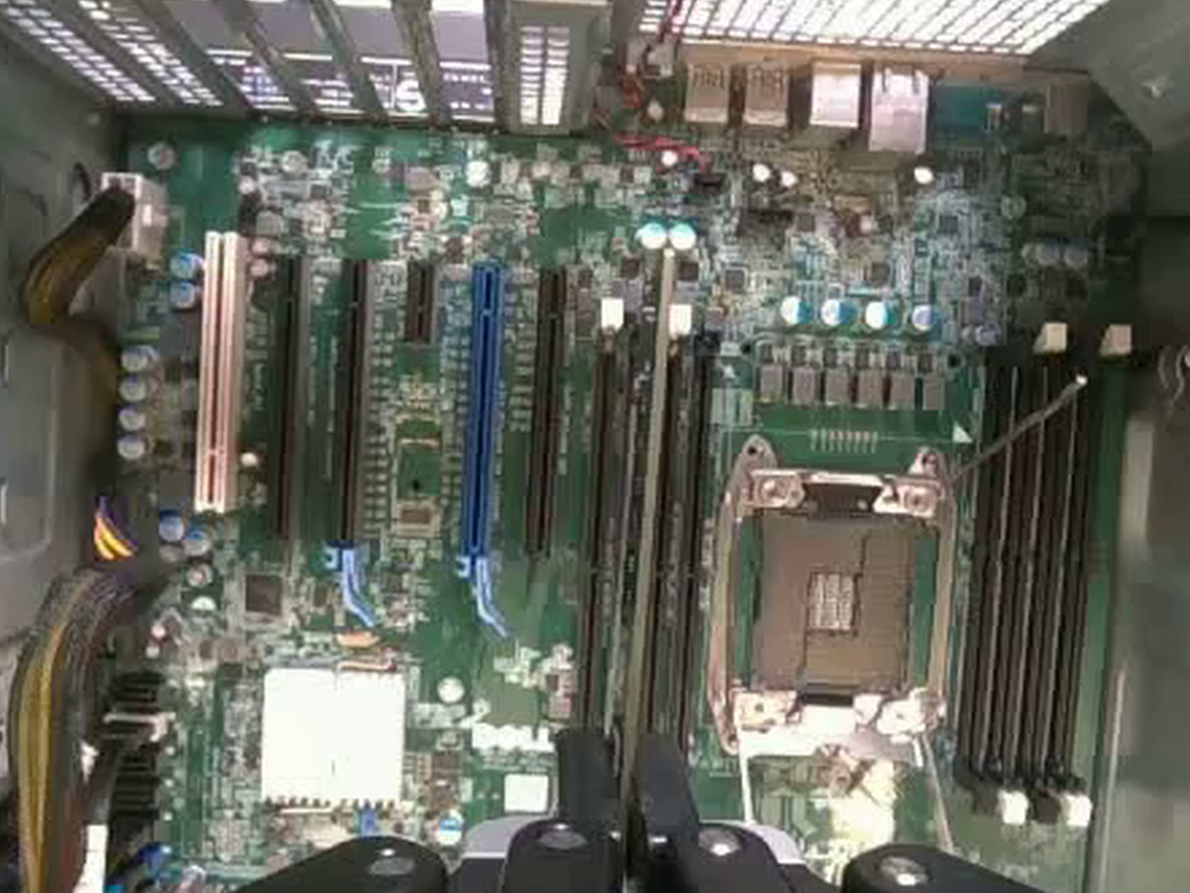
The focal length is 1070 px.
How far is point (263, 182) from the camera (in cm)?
33.0
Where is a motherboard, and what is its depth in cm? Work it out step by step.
Pixel: (522, 438)
Opposite edges: (103, 514), (1115, 488)
Size in pixels = sqrt((1115 - 103)**2 + (514 - 488)**2) = 1012 px
Real size ~ 31.3 cm
Depth = focal length * real size / size in pixels = 1070 * 31.3 / 1012 = 33.1 cm
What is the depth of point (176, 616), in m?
0.34
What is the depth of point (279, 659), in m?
0.34
